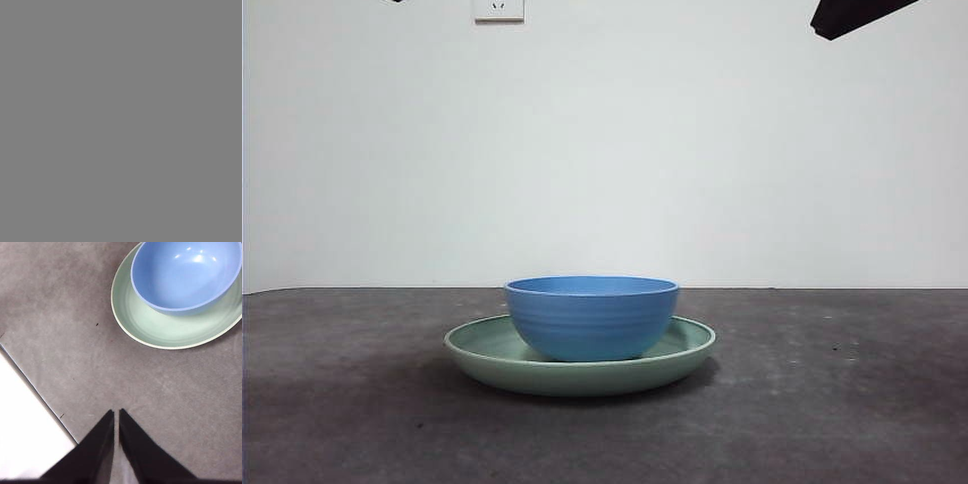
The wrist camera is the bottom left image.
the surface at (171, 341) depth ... 32 cm
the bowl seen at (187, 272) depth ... 34 cm
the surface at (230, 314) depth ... 30 cm
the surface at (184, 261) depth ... 35 cm
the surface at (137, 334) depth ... 33 cm
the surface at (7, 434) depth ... 38 cm
